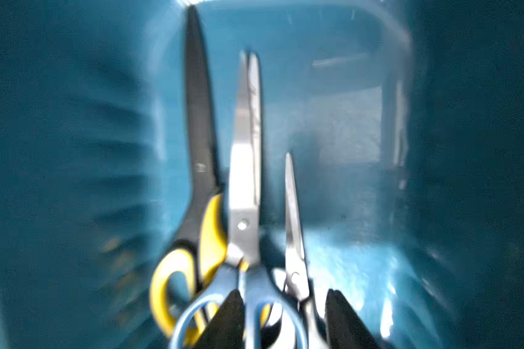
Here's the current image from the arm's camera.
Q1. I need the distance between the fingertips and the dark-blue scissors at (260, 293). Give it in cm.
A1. 2.2 cm

